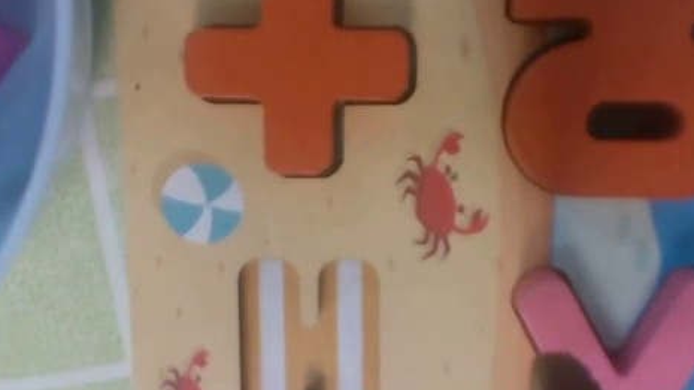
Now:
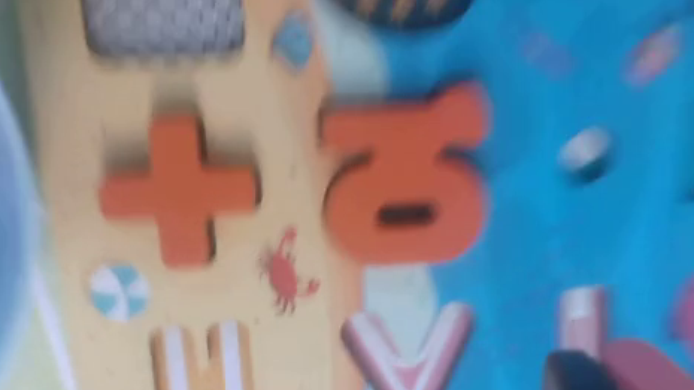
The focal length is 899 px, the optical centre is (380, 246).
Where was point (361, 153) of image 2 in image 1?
[572, 22]
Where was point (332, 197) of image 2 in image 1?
[520, 88]
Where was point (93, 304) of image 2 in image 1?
[165, 216]
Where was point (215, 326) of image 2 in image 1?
[331, 265]
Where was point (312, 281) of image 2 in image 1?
[478, 213]
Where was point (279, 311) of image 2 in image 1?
[426, 252]
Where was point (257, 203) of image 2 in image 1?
[409, 91]
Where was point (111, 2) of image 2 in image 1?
out of view
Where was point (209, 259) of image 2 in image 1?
[332, 167]
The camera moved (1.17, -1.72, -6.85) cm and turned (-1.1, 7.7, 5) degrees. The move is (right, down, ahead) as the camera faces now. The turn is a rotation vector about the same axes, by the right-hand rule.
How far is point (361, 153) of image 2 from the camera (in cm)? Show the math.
Match in image 1: (572, 22)
Lens distortion: small
Without the rotation = (572, 22) rotated by (1.1, -7.7, -5) degrees = (429, -3)
Disparity in y = -3 - 153 = -156 px
Pixels from centre = -3 - 246 = -249 px
Depth = (focal length * move down - pixels from centre * move ahead) / disparity = (899 * (-1.72) - (-249) * (-6.85)) / (-156) = (-1546.28 - 1705.65) / (-156) = -3251.93 / (-156) = 20.8 cm
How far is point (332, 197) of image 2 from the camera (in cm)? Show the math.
Match in image 1: (520, 88)
Lens distortion: small
Without the rotation = (520, 88) rotated by (1.1, -7.7, -5) degrees = (384, 66)
Disparity in y = 66 - 197 = -131 px
Pixels from centre = 66 - 246 = -180 px
Depth = (focal length * move down - pixels from centre * move ahead) / disparity = (899 * (-1.72) - (-180) * (-6.85)) / (-131) = (-1546.28 - 1233) / (-131) = -2779.28 / (-131) = 21.2 cm
